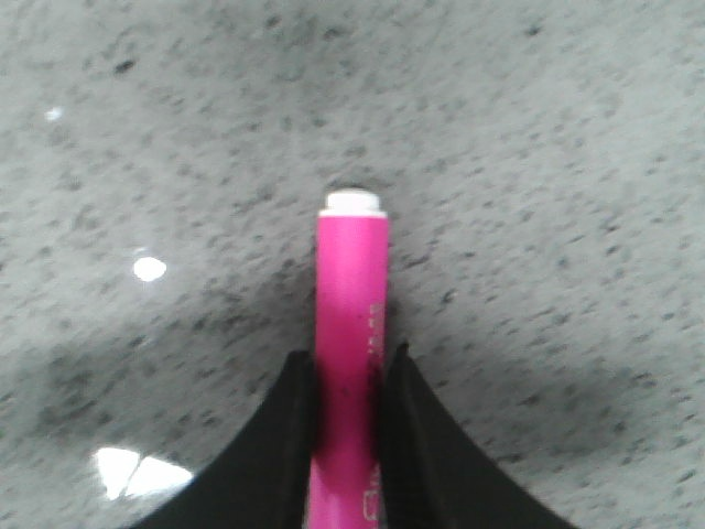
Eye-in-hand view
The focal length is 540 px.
Length of the straight line joining the spot at pixel <348, 446> and the spot at pixel <152, 260>? In centimeters, please. Just the number. 5.9
How distant is the spot at pixel <672, 195> from the spot at pixel <130, 140>? In centimeters, please. Just the number. 12.9
checking depth order, the spot at pixel <665, 222> or the spot at pixel <348, 446> nearer the camera? spot at pixel <348, 446>
Is the distance from the camera to the spot at pixel <468, 451> smaller than the distance from the camera to the spot at pixel <130, 140>? yes
How far does the camera sit from the spot at pixel <9, 414>? In centimeters, please. Just the number. 11.9
Please give distance of the spot at pixel <9, 414> from the spot at pixel <468, 451>. In centimeters, please. Just the number. 10.0
Give me the depth of the spot at pixel <672, 195>. In centimeters, please. Just the number. 13.4
What is the distance between the camera and the spot at pixel <152, 260>? In centimeters, please. Just the number. 12.2
